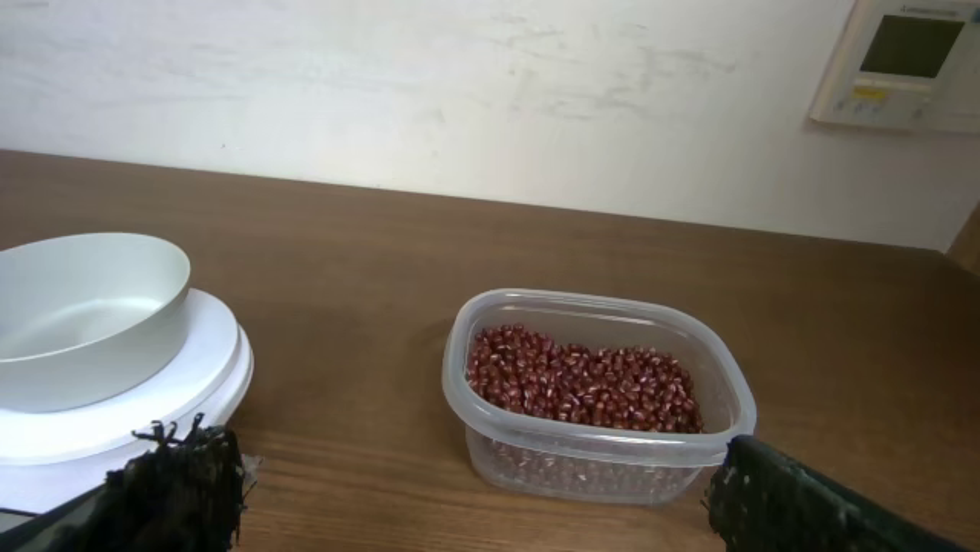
1. Is the bowl at (x=94, y=285) on the left or right of the gripper as seen in the photo? Use a full sentence.
To reach the bowl at (x=94, y=285), the hand has to go left.
2. Ignoring left-right and up-down, how far ahead of the fingers along the gripper's axis is the bowl at (x=94, y=285)? Use a full sentence.
Moving straight along its axis, the tool tip reaches the level of the bowl at (x=94, y=285) after 0.209 metres.
